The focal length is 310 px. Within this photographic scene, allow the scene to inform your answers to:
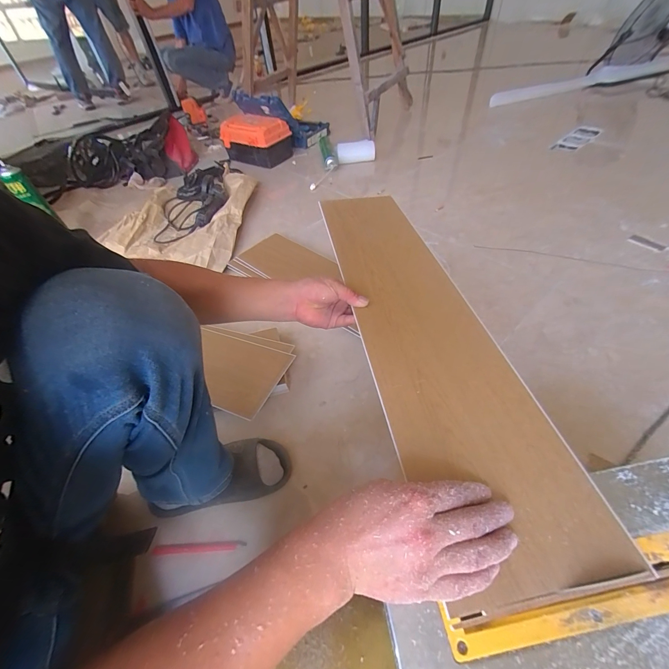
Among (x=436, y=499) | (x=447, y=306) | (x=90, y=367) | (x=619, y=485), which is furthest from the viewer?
(x=447, y=306)

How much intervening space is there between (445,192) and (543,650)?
1454 millimetres

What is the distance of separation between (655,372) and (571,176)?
1088mm

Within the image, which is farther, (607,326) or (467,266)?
(467,266)

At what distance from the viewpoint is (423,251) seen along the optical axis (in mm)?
580

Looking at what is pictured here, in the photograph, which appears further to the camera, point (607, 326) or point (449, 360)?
point (607, 326)

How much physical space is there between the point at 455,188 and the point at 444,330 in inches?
46.70

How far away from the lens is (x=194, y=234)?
1.155m

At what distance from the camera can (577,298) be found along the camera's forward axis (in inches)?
34.21

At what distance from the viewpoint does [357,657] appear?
27.5 centimetres

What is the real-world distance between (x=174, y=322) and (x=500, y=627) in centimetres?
37.2

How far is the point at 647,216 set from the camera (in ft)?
3.631

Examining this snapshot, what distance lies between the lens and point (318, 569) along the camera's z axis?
23.9cm

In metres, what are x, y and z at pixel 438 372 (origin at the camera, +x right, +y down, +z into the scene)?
(0.134, 0.049, 0.398)

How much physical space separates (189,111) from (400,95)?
146.0 centimetres

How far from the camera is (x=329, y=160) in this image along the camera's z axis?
154.7cm

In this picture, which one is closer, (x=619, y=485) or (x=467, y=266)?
(x=619, y=485)

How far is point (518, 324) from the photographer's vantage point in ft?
2.679

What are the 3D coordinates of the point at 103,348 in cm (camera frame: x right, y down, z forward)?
(-17.2, 1.0, 23.2)

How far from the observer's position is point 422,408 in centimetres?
36.4

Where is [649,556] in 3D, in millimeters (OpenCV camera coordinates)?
(276, 194, 270)

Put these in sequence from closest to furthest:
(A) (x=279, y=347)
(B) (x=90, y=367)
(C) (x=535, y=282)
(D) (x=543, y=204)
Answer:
(B) (x=90, y=367)
(A) (x=279, y=347)
(C) (x=535, y=282)
(D) (x=543, y=204)

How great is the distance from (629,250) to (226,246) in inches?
53.39
